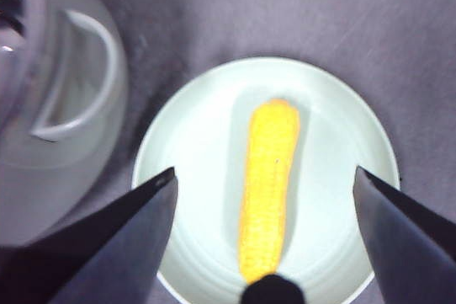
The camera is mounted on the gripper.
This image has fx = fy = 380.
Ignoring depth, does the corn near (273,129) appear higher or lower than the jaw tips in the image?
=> higher
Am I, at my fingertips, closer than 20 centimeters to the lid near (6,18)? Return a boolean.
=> false
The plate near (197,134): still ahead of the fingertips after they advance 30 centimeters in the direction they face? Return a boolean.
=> false
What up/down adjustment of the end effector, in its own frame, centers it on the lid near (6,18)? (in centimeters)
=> 2.5 centimeters up
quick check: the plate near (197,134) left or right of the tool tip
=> left
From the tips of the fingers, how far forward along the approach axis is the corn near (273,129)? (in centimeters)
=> 13.9 centimeters
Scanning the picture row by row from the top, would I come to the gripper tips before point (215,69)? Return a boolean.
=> false
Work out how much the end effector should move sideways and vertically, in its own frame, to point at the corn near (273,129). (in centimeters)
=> 0.6 centimeters to the right, 4.7 centimeters down
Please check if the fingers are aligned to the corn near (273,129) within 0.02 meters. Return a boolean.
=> false
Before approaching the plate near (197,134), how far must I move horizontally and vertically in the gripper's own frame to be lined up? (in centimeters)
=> 5.7 centimeters to the left, 6.6 centimeters down
